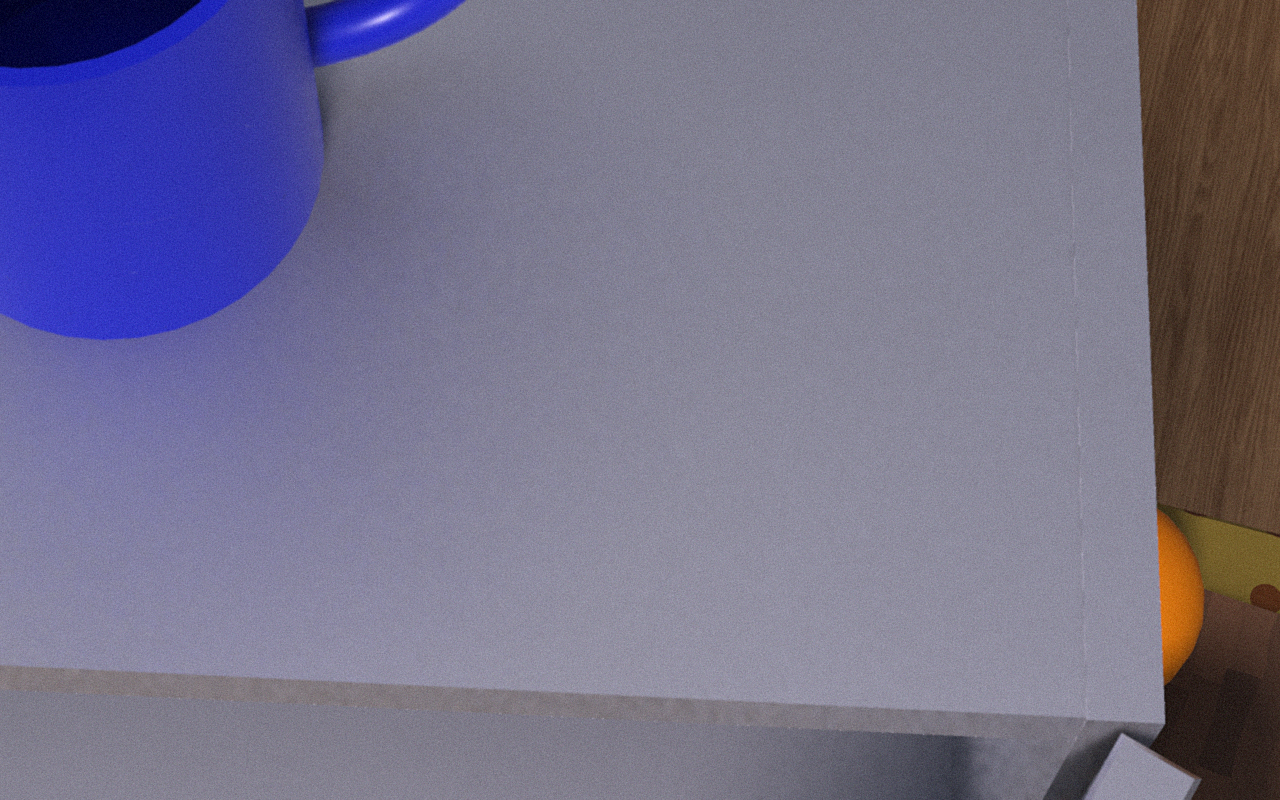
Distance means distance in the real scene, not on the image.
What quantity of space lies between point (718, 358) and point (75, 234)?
0.348 ft

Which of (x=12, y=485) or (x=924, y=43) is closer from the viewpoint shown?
(x=12, y=485)

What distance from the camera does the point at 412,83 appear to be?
475mm

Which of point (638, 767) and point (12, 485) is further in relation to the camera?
point (638, 767)

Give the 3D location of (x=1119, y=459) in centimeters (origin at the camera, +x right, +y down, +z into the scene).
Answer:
(7.8, 1.0, 44.9)

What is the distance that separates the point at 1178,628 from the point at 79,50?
522 mm

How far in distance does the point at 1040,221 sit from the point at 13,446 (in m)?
0.174

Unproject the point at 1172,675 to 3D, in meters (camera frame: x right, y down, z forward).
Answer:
(0.175, 0.091, 0.911)

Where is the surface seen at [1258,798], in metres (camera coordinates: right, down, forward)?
(0.208, 0.134, 0.934)

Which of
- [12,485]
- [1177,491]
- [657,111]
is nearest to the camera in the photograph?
[12,485]

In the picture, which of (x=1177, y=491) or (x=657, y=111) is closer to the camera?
(x=657, y=111)

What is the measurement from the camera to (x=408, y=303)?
457mm

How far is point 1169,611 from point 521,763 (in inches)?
14.28

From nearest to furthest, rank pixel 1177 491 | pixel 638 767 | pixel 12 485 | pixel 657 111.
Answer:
pixel 12 485 → pixel 657 111 → pixel 638 767 → pixel 1177 491

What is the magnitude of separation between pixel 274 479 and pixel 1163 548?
513 mm

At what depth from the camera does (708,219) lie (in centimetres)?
46.5

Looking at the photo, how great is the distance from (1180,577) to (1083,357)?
0.460 meters

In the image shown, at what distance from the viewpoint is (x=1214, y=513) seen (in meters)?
1.926

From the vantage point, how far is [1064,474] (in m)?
0.448

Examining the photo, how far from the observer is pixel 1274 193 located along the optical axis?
6.673 feet

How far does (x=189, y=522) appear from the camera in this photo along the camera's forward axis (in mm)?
440

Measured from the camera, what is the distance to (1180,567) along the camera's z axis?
90.1 centimetres

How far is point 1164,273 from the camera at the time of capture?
6.574 ft
